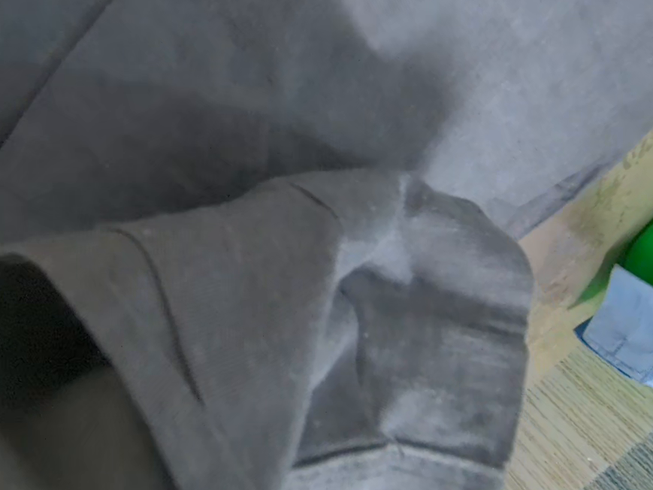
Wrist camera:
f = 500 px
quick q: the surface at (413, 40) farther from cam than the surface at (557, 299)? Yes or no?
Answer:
no
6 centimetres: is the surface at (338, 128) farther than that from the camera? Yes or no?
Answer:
yes
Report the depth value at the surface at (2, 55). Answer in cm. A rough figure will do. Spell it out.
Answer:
nine centimetres
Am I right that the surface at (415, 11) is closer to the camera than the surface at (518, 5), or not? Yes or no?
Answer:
yes
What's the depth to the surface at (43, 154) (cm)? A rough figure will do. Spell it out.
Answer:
ten centimetres
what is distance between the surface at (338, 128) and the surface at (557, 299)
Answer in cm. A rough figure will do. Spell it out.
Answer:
thirty-nine centimetres
